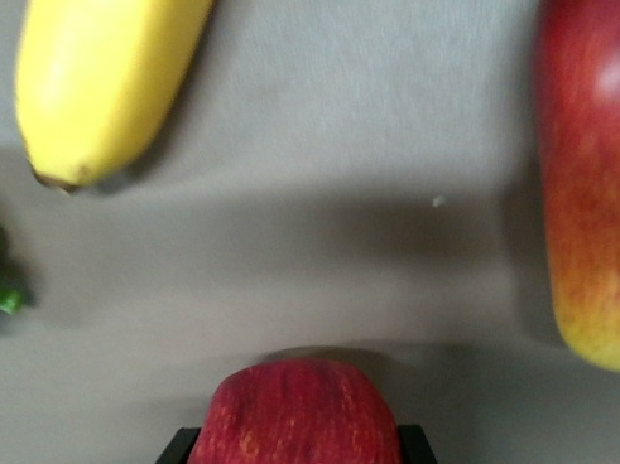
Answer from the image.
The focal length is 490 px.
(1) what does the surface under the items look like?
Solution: It's a plain, smooth grey surface.
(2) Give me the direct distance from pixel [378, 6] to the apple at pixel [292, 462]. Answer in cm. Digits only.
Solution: 12.5
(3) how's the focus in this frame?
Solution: Slightly soft and blurry
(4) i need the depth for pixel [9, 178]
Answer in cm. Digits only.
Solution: 17.3
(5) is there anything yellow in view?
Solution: Yes, there's a yellow banana-like item at the top left.
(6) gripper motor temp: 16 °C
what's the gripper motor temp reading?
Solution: The gripper motor temp reads 16 °C.
